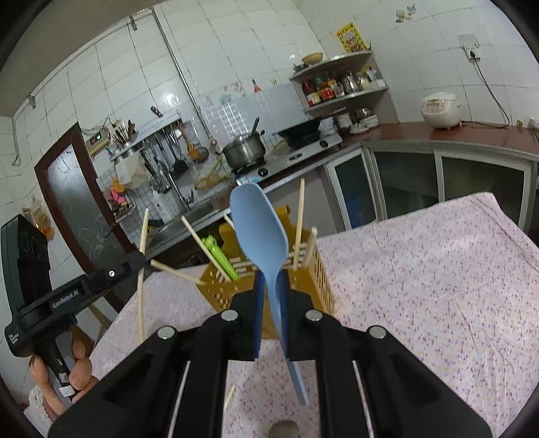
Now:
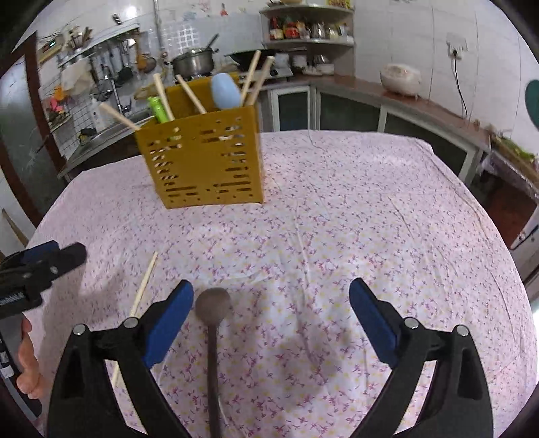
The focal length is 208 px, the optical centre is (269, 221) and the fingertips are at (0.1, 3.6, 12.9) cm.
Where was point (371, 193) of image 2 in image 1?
[439, 304]
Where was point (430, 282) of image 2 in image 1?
[483, 393]
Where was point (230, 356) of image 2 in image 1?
out of view
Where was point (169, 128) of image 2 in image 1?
[230, 287]
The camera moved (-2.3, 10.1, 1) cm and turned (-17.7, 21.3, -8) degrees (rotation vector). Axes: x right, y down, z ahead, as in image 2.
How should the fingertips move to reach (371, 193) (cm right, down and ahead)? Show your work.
Match in image 1: (439, 304)
Lens distortion: too large to triangulate
Estimated depth ≈ 27.3 cm
Right of the camera ≈ 14.6 cm
Down from the camera ≈ -4.0 cm
From the fingertips = (right, down, depth) − fingertips = (14.6, -4.0, 27.3) − (0.1, 3.6, 12.9) = (14.5, -7.6, 14.4) cm
Between the fingers? no
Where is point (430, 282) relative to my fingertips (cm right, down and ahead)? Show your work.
Match in image 1: (483, 393)
Lens distortion: too large to triangulate
Estimated depth ≈ 16.8 cm
Right of the camera ≈ 17.3 cm
Down from the camera ≈ 6.6 cm
From the fingertips = (right, down, depth) − fingertips = (17.3, 6.6, 16.8) − (0.1, 3.6, 12.9) = (17.2, 3.0, 3.9) cm
Between the fingers? no
